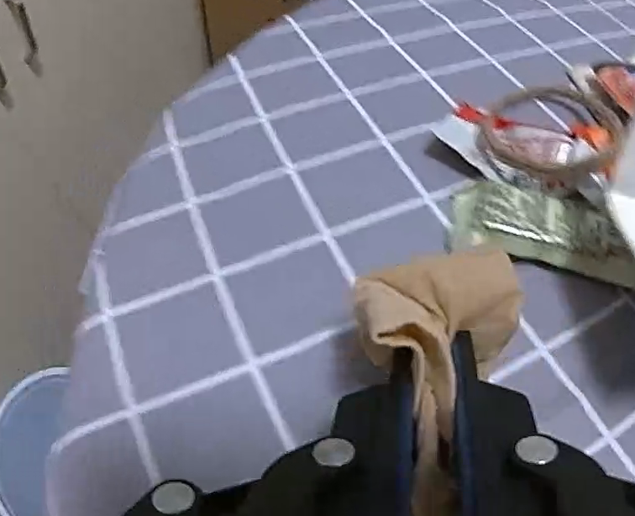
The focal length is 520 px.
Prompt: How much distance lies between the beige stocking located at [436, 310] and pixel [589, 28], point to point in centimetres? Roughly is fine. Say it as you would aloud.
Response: twenty-four centimetres

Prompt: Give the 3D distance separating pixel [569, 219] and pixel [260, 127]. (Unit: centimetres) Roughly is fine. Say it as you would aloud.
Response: twelve centimetres

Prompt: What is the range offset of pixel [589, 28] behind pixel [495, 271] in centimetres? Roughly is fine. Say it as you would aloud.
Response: thirteen centimetres

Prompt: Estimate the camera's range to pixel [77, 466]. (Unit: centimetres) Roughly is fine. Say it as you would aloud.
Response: thirteen centimetres

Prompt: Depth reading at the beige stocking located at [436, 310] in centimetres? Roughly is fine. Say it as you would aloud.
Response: twelve centimetres

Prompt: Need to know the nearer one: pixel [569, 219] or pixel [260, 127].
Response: pixel [569, 219]

